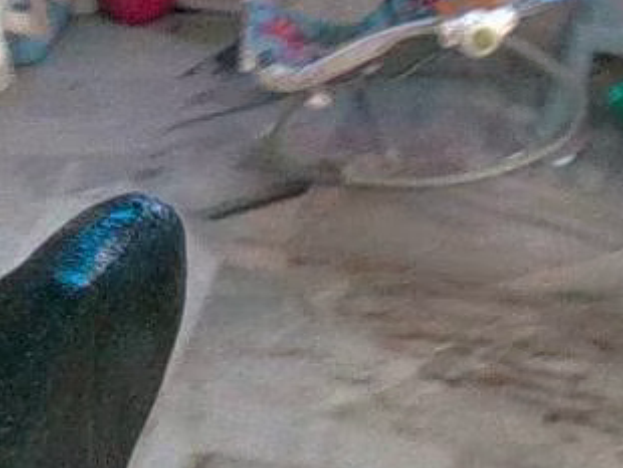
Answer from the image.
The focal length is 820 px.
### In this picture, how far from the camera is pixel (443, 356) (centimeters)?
About 110.9 centimeters.

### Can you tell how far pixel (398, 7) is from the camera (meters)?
Looks like 1.534 meters.

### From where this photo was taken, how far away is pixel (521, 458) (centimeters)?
That's 98.2 centimeters.

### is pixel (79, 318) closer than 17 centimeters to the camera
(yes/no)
yes

